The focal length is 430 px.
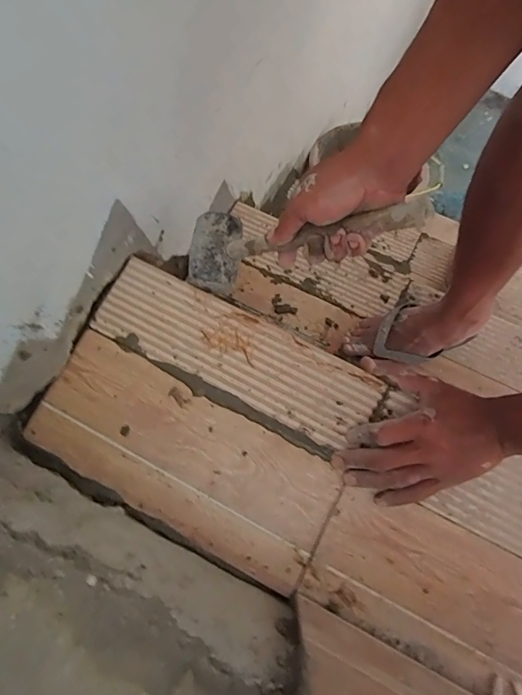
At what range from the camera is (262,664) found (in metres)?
0.295

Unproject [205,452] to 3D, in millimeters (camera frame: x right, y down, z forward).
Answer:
(-61, 115, 473)

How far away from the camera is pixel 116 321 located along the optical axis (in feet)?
1.688

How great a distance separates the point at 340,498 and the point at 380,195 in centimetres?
30.5

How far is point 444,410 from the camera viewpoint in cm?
42.5

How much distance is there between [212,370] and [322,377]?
12.6 cm

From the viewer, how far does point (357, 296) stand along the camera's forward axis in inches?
29.42

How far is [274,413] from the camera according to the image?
1.572 ft

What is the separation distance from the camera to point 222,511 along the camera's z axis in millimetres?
463

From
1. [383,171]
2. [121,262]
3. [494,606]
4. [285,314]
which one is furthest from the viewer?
[285,314]

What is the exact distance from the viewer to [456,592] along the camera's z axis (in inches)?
17.12

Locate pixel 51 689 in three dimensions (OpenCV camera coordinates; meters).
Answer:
(-0.124, 0.203, 0.257)

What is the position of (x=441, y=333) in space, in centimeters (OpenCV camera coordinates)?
(26.5, -2.1, 63.4)

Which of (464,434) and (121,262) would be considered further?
(121,262)

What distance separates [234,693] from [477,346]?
63.0cm

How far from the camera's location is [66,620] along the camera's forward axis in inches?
10.67

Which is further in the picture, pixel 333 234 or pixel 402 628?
pixel 402 628

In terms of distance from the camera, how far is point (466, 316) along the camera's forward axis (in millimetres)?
617

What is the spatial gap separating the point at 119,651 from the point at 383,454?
275 mm

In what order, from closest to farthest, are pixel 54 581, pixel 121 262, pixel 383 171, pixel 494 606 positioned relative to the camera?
pixel 54 581, pixel 383 171, pixel 494 606, pixel 121 262

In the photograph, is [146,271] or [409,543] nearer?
[409,543]

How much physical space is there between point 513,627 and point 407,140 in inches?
18.32

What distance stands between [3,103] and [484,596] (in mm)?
717
